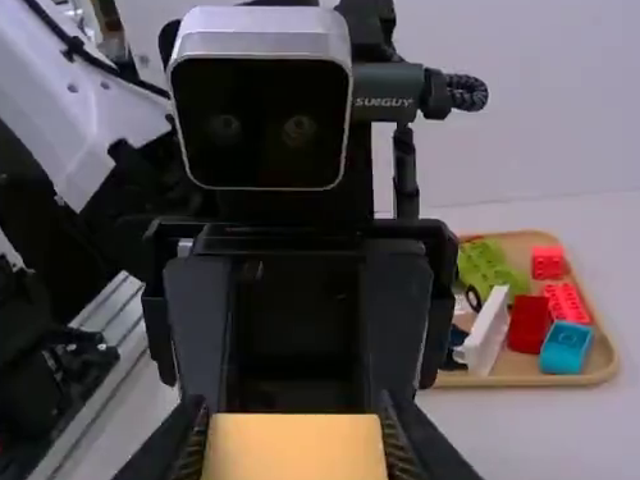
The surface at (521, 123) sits 723 mm from the camera.
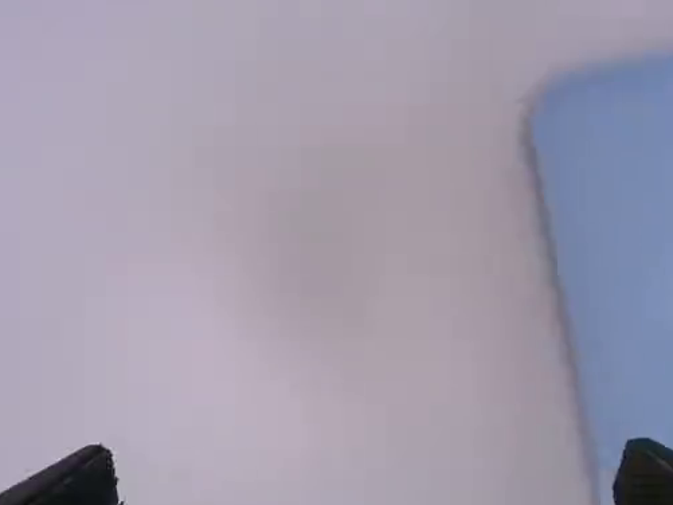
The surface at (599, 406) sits 301 mm from the camera.
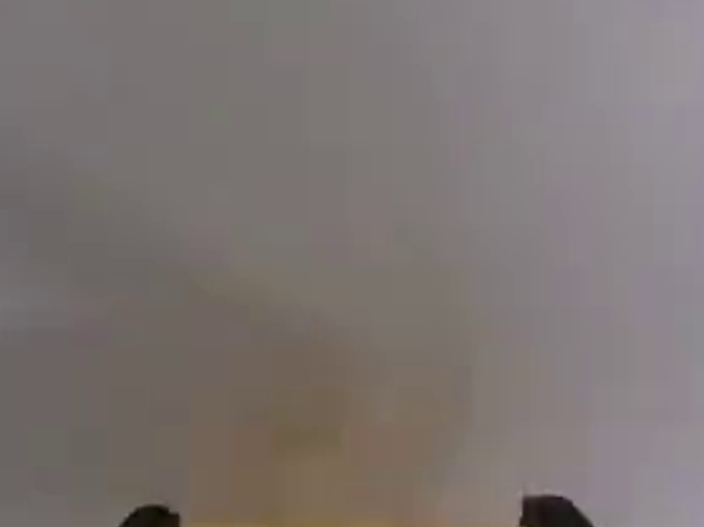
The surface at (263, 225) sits 98 mm from the camera.
